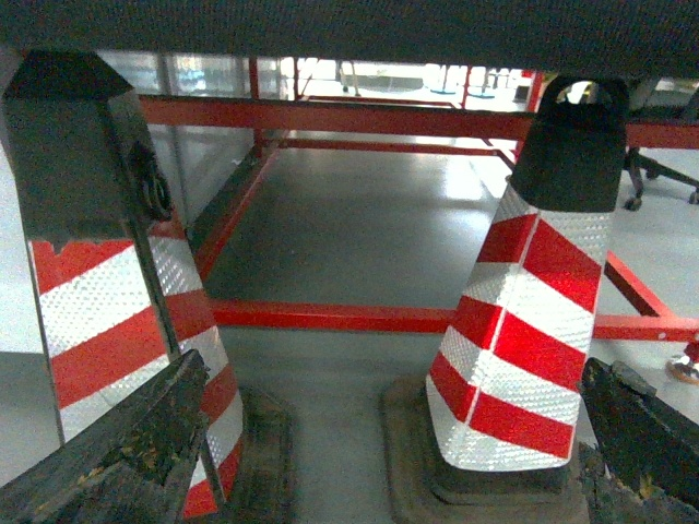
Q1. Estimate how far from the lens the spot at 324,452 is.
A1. Close to 79.3 centimeters.

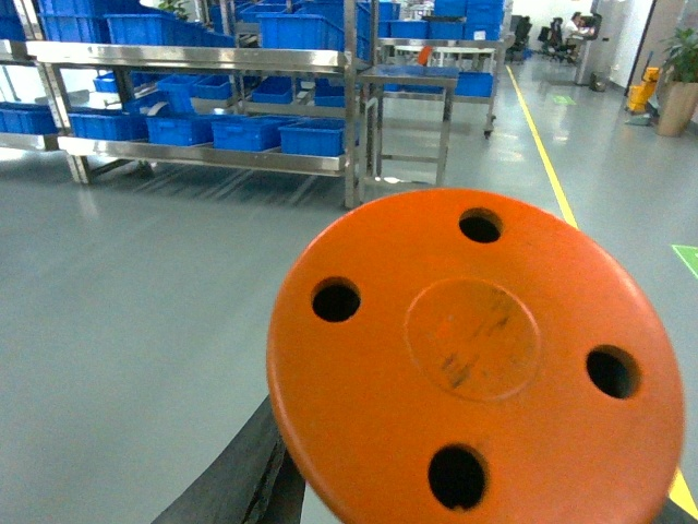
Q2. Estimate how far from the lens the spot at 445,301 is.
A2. Close to 8.2 centimeters.

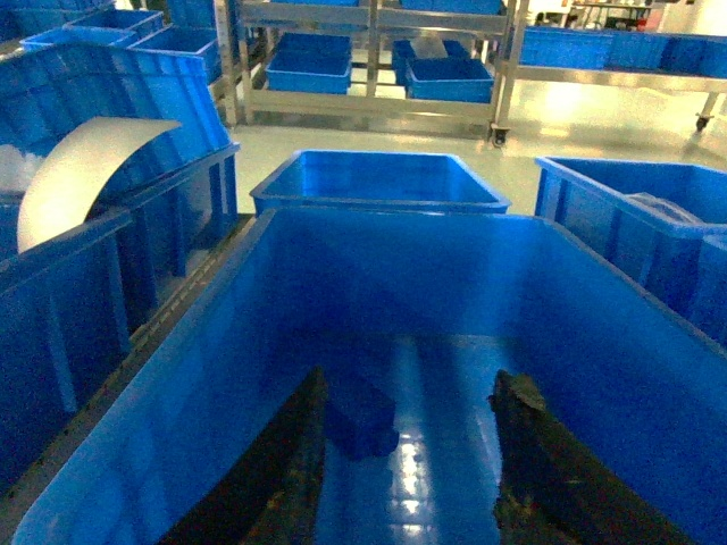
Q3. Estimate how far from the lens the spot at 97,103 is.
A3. Close to 51.1 centimeters.

